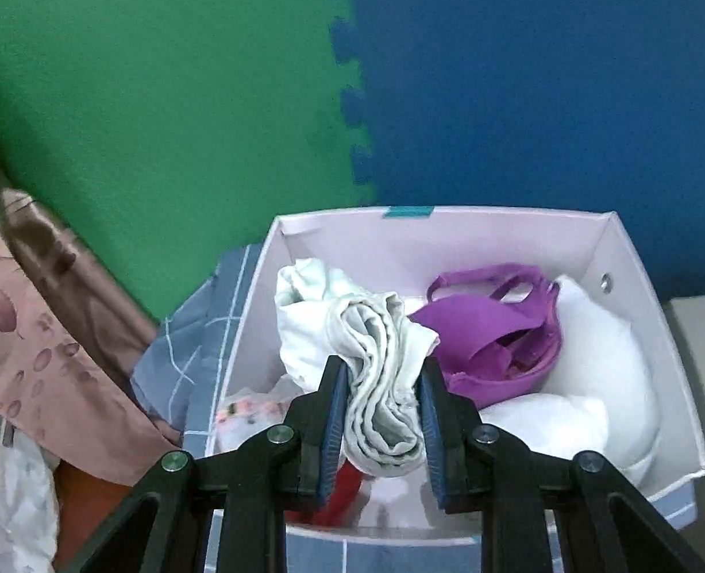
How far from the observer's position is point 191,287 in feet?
1.80

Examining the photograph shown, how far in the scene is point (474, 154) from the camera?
352 millimetres

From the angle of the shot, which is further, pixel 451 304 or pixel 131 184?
pixel 131 184

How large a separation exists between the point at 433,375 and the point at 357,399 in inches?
1.09

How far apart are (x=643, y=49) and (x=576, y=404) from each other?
35.2cm

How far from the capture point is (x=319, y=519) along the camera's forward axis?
0.636ft

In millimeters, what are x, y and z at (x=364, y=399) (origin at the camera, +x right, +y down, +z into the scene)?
(4, 39, 117)

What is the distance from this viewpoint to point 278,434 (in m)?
0.08

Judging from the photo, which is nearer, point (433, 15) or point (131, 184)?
point (433, 15)

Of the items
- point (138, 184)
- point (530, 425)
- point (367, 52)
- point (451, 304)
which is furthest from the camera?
point (138, 184)

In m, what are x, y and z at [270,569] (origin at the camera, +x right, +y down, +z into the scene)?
(-0.015, 0.048, 0.045)

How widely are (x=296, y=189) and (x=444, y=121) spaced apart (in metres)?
0.19

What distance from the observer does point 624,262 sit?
0.23m

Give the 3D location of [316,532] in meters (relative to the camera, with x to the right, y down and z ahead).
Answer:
(-0.020, 0.118, 0.140)

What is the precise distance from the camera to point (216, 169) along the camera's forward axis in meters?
0.40

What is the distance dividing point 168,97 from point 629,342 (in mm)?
505

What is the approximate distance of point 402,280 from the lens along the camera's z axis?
0.33m

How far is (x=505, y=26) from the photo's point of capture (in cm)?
23.4

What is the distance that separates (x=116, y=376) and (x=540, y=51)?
0.78 meters

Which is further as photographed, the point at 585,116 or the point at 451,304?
the point at 585,116

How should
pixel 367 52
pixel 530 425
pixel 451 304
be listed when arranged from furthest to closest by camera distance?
1. pixel 367 52
2. pixel 451 304
3. pixel 530 425

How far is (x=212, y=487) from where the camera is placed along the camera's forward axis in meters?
0.07

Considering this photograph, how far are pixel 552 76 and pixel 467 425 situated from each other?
0.34m
